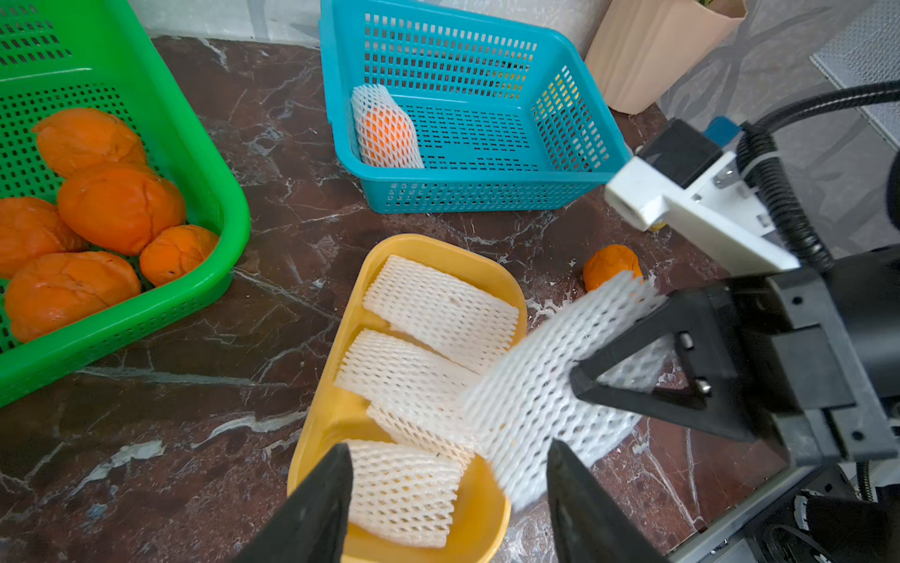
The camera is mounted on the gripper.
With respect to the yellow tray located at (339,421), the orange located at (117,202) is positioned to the left in the frame.
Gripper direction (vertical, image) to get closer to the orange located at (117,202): up.
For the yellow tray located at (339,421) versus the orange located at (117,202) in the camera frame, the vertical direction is down.
